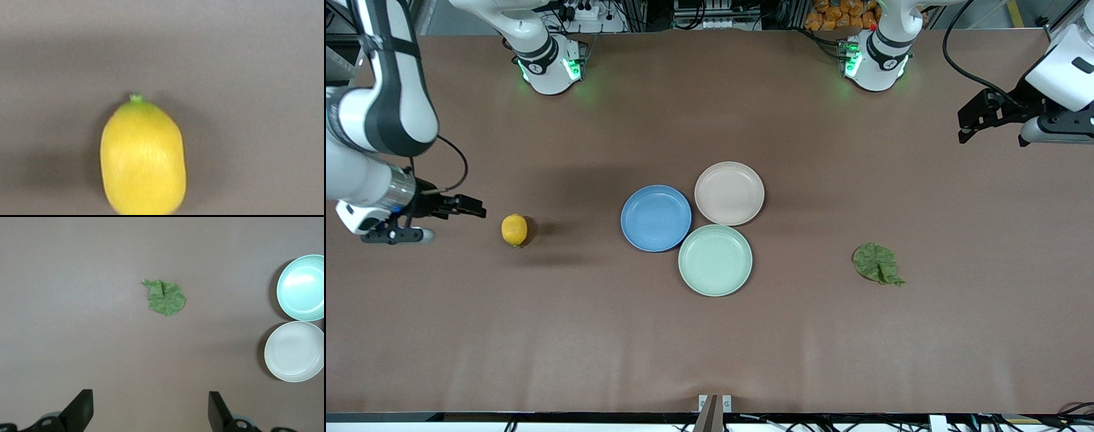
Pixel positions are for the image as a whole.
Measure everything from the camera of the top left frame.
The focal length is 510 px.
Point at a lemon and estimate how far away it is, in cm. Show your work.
Pixel: (143, 160)
Endpoints: (100, 163), (185, 155)
Span in pixels = sqrt((185 - 100)^2 + (163 - 155)^2) = 85 px
Physical span ≈ 5.8 cm
Depth = focal length * physical span / span in pixels = 510 * 5.8 / 85 = 34.8 cm
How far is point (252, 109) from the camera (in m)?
0.373
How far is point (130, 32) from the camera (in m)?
0.372
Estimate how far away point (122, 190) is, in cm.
34.4
